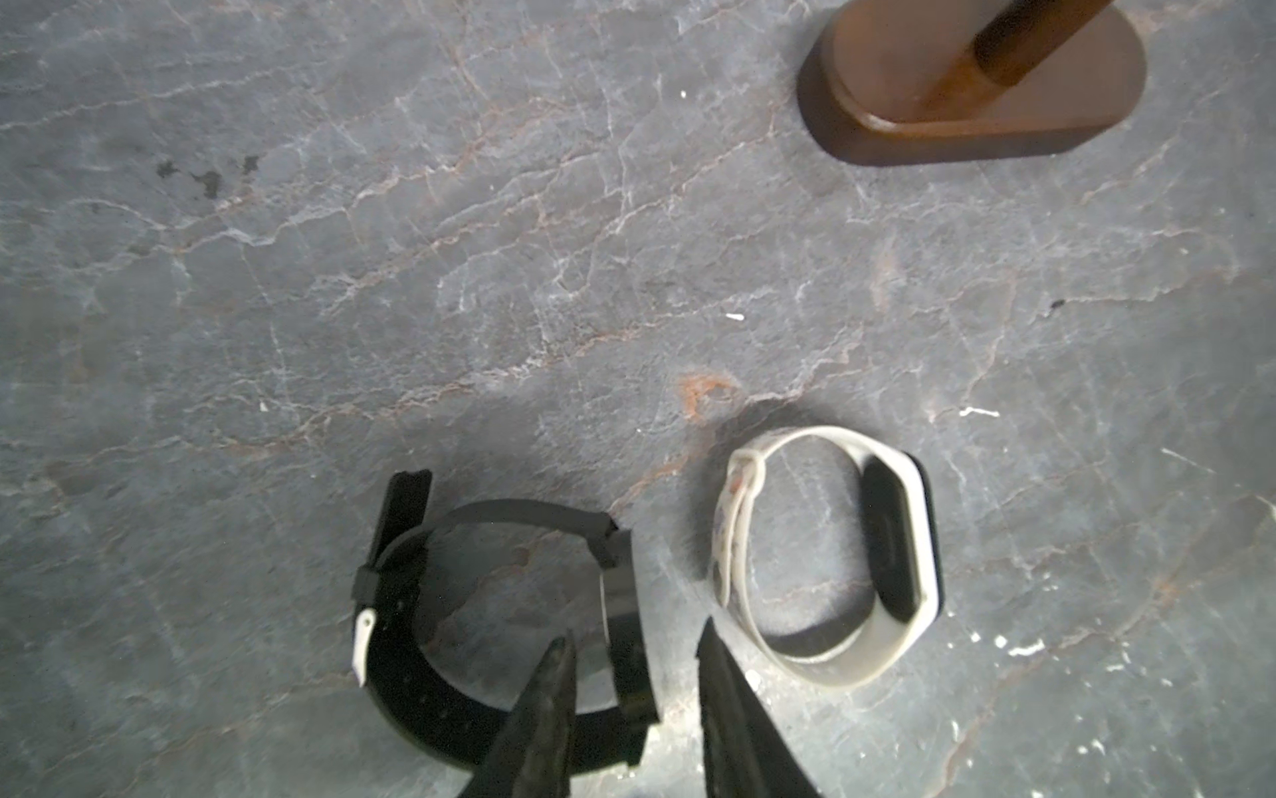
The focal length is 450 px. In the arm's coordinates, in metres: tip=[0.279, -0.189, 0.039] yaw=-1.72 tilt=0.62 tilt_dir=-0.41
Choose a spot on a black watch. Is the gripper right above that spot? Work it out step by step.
Black watch: at (400, 663)
Going straight down, the gripper lands at: (634, 655)
Gap right in the image ~ -0.053 m
Gap up in the image ~ -0.006 m
Image right, in the arm's axes = (cos(yaw), sin(yaw)) = (cos(-1.72), sin(-1.72)) = (-0.149, -0.989)
Image up, in the arm's axes = (-sin(yaw), cos(yaw)) = (0.989, -0.149)
Move = gap right * image right + gap up * image up = -0.053 * (-0.149, -0.989) + (-0.006) * (0.989, -0.149) = (0.002, 0.053) m
Goal = tip + move = (0.279, -0.189) + (0.002, 0.053) = (0.281, -0.136) m
Distance to move = sqrt(0.002**2 + 0.053**2) = 0.053 m
Lined up (within 0.02 m)? 0.053 >= 0.02, so no
